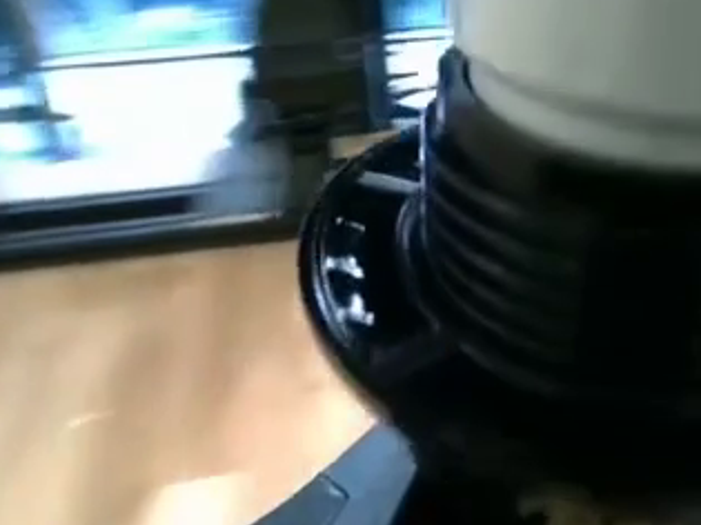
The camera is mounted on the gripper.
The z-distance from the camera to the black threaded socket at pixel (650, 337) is 5.7 centimeters.
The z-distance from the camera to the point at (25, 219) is 59.7 centimeters.
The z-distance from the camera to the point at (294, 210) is 55.5 centimeters.
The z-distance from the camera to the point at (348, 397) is 41.5 centimeters.
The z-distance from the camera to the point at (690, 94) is 4.9 centimeters.
